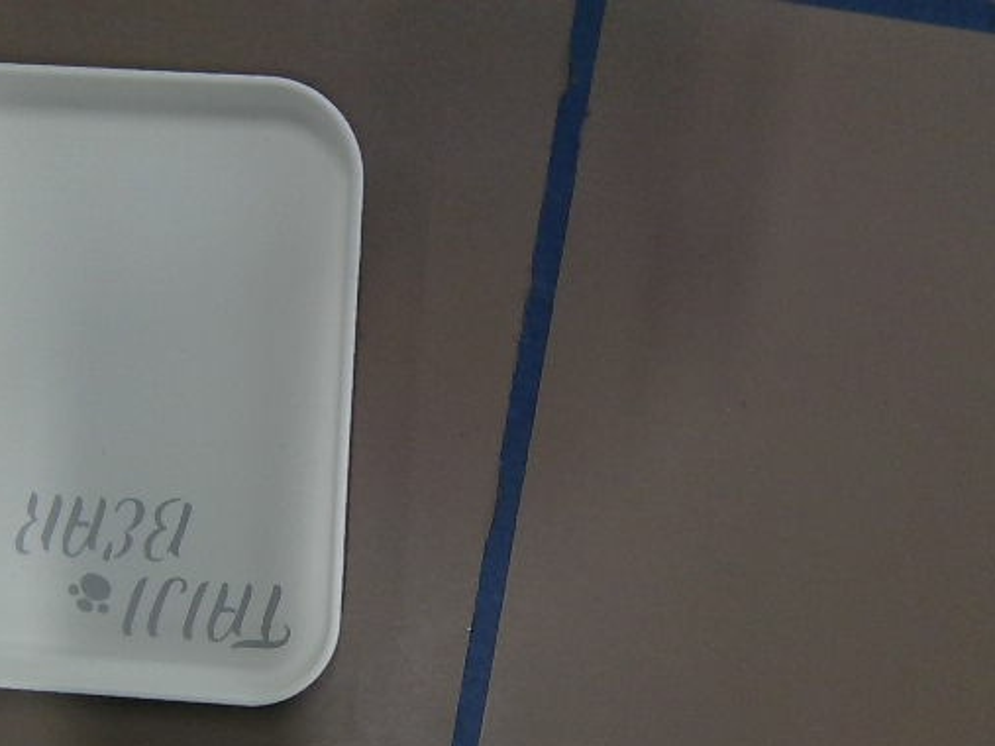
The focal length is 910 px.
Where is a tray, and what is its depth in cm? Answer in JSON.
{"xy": [67, 285], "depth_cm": 32.7}
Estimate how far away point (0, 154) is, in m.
0.32
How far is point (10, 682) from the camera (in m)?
0.34
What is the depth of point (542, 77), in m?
0.31
